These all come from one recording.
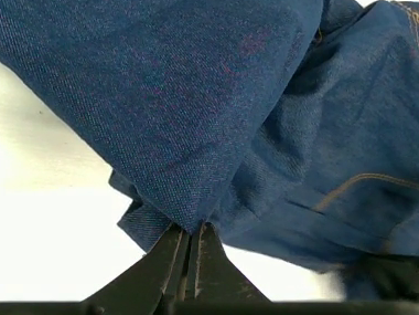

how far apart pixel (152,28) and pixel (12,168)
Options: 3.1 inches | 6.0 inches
6.0 inches
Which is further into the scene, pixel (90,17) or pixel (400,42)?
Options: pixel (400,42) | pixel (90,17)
pixel (400,42)
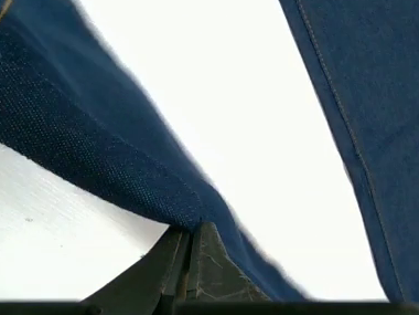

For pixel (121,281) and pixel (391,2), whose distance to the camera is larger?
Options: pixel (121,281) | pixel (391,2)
pixel (391,2)
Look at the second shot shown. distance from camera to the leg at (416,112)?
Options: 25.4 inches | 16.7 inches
16.7 inches
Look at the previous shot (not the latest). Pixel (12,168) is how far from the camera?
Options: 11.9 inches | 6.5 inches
11.9 inches
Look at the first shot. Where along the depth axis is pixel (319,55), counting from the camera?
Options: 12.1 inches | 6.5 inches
12.1 inches
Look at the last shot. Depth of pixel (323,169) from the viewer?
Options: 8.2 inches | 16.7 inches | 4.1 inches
16.7 inches
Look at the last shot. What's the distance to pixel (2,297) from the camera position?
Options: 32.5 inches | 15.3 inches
15.3 inches
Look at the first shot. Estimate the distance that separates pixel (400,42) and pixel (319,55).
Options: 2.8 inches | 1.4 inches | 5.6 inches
2.8 inches
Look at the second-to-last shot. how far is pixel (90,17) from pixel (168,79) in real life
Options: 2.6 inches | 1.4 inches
2.6 inches
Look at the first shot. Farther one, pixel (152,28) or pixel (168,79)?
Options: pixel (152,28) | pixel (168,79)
pixel (152,28)
